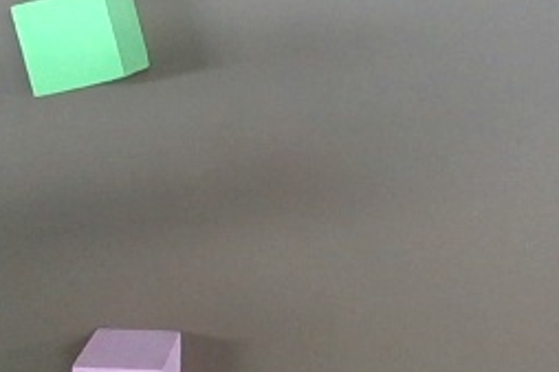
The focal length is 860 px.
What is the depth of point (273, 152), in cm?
60.4
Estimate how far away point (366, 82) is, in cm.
59.4
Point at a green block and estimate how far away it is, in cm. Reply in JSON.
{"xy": [82, 38], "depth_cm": 52.6}
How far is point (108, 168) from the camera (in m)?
0.61
